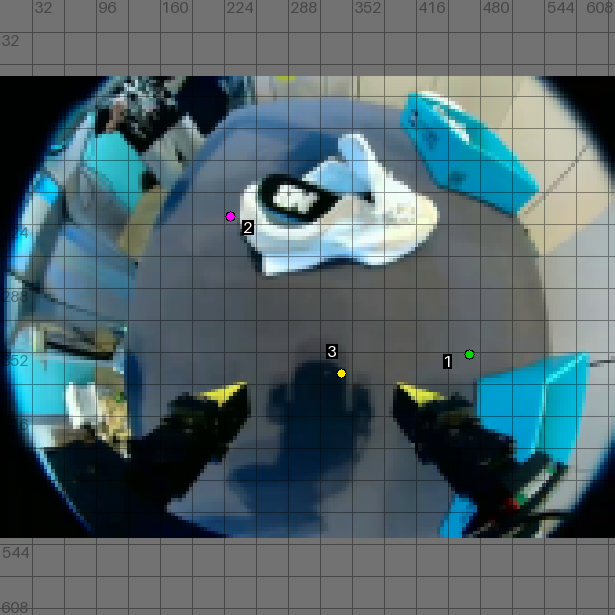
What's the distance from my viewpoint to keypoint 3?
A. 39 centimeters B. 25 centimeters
B. 25 centimeters
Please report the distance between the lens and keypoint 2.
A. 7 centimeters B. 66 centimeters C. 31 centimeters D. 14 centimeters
C. 31 centimeters
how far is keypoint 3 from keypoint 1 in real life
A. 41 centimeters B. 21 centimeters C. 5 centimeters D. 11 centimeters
B. 21 centimeters
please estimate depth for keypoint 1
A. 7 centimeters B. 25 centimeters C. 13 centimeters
B. 25 centimeters
